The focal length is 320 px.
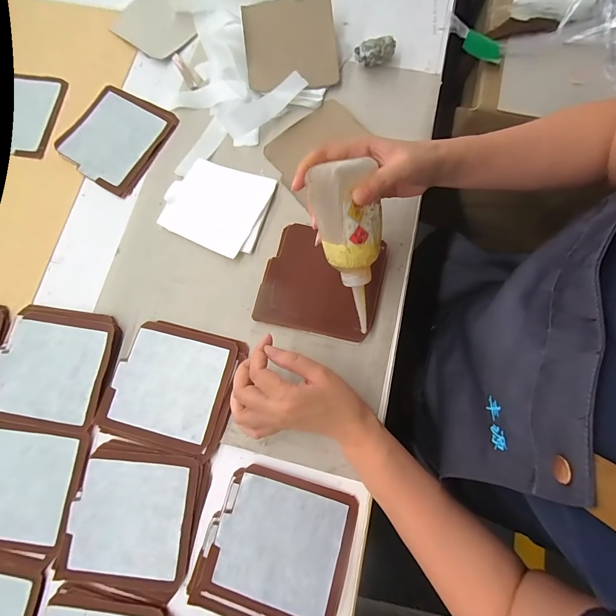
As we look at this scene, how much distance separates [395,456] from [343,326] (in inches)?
5.67

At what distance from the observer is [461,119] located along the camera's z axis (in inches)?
19.51

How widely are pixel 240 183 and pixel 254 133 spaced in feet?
0.25

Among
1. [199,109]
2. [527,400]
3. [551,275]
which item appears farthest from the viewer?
[199,109]

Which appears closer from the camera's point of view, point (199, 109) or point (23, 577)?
point (23, 577)

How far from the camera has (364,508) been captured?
33.4 centimetres

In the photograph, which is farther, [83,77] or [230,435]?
[83,77]

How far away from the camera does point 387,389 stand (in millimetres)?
360

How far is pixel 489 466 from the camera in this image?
0.24 metres

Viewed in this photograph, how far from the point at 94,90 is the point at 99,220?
0.21m

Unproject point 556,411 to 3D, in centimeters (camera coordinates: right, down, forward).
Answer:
(15.6, 6.5, 20.0)

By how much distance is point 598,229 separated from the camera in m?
0.23

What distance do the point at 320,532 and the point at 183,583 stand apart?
5.86 inches

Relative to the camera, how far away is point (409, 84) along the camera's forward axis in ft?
1.47

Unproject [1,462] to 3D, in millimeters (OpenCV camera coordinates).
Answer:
(-337, 170, 351)

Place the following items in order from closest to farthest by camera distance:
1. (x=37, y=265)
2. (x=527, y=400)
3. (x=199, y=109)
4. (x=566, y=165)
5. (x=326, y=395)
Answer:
(x=527, y=400), (x=326, y=395), (x=566, y=165), (x=37, y=265), (x=199, y=109)

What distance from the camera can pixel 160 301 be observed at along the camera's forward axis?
0.40 metres

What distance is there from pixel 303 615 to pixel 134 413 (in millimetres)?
270

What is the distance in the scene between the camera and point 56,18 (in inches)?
19.11

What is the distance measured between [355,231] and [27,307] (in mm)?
407

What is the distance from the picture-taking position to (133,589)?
12.80 inches

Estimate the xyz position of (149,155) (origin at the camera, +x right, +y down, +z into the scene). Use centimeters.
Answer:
(-21.6, -20.9, 43.7)

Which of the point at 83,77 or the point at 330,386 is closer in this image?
the point at 330,386
